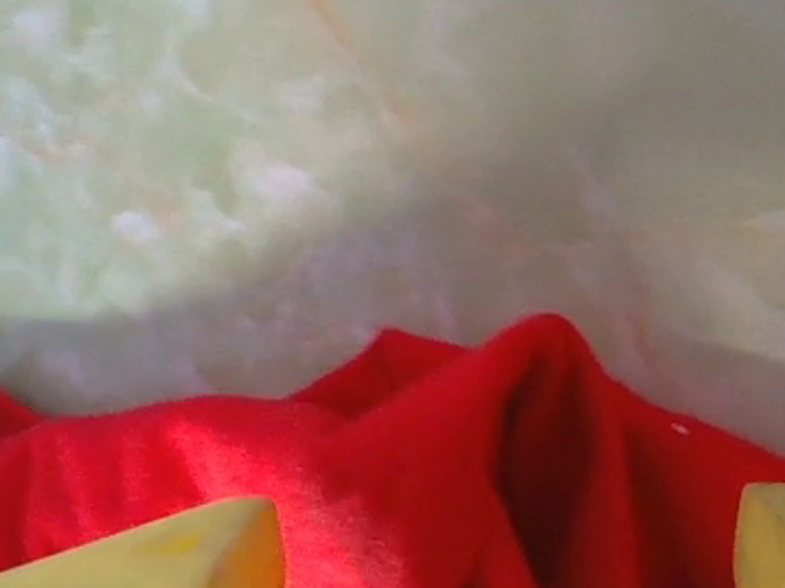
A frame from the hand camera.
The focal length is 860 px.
The z-distance from the camera to the red cloth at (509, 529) is 3.7in.
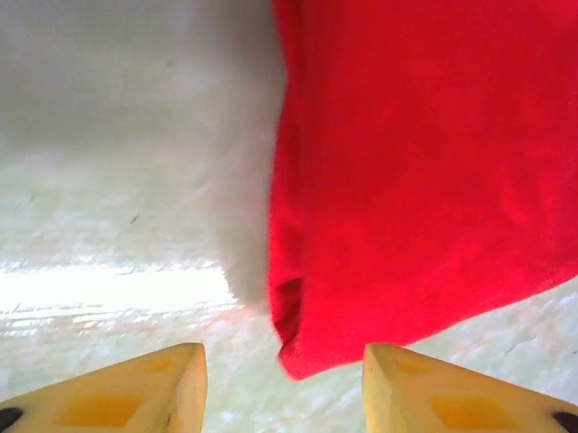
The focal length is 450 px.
The z-distance from the camera to the red cloth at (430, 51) is 5.5in.
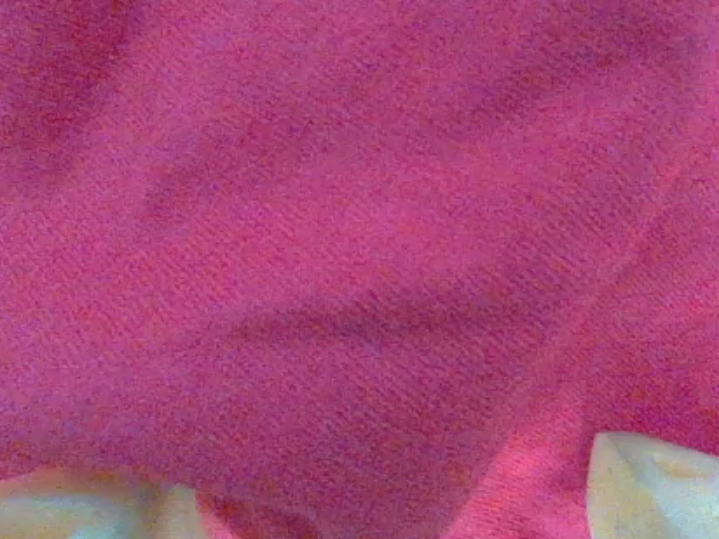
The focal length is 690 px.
The z-distance from the camera to the red cloth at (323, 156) is 3.1in.
